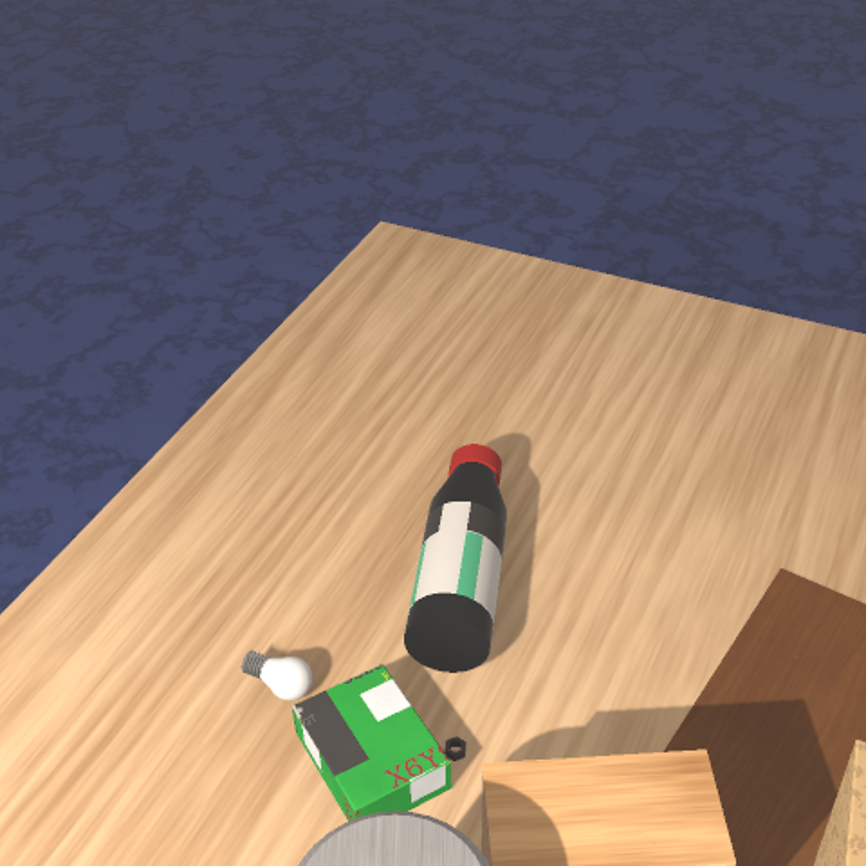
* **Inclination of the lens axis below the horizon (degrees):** 41
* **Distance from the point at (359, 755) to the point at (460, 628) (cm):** 8.0
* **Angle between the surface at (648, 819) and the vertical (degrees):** 90
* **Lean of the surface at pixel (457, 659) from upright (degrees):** 0
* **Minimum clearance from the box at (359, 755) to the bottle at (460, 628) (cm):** 1.7
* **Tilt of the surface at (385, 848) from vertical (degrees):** 90
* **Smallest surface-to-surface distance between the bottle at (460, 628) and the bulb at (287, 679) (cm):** 4.8
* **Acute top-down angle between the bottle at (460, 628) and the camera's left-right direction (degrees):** 82
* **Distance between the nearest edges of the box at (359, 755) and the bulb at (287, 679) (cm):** 1.3
